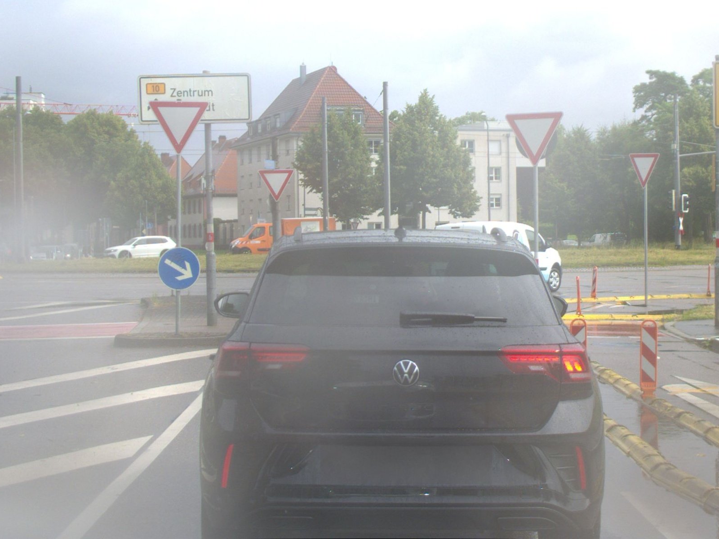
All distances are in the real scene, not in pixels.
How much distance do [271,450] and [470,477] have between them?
0.82m

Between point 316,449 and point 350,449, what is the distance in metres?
0.16

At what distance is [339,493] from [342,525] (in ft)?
0.42

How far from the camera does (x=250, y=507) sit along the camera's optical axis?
6.23m

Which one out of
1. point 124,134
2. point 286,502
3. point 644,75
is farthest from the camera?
point 124,134

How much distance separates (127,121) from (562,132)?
7.71 metres

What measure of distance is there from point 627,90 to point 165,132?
28.2ft

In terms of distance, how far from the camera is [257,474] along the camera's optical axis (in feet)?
20.7

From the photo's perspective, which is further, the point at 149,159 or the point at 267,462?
the point at 149,159

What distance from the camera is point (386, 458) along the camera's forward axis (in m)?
6.14

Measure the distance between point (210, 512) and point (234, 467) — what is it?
20 cm

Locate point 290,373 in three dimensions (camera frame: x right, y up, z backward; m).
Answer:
(-0.28, -0.42, -6.31)

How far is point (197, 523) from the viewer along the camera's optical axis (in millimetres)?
6239

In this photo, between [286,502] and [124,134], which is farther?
[124,134]

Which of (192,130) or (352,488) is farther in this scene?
(192,130)

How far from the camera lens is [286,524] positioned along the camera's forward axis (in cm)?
622

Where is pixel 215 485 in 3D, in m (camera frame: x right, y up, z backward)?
(-0.58, -0.87, -6.28)

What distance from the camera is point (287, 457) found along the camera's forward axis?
6.23m

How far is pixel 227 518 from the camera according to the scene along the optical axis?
624 cm

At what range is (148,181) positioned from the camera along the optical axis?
25.3 m

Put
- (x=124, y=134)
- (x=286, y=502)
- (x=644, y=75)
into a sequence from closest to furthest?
(x=286, y=502), (x=644, y=75), (x=124, y=134)

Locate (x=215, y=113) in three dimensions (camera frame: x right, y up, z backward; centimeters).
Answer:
(-198, 214, -2123)

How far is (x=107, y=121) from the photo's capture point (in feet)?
82.8
